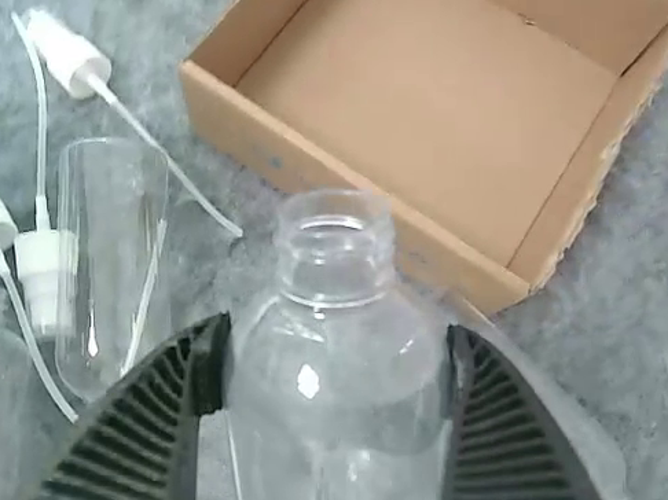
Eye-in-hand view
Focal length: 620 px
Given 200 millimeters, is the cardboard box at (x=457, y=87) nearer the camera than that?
no
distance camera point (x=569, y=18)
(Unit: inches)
around 12.0 inches
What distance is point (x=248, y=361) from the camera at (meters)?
around 0.126 meters
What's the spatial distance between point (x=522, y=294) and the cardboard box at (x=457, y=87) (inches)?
around 5.3 inches
